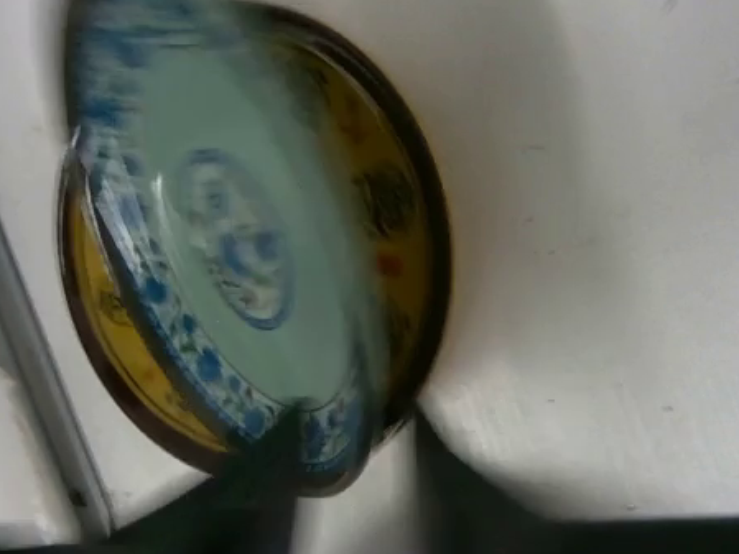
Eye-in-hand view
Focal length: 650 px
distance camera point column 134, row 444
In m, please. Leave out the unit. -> 0.258
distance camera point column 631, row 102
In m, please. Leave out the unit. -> 0.164
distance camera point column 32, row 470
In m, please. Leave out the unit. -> 0.283
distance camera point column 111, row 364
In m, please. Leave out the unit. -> 0.213
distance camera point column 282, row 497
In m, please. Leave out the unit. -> 0.104
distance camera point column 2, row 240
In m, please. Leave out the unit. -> 0.277
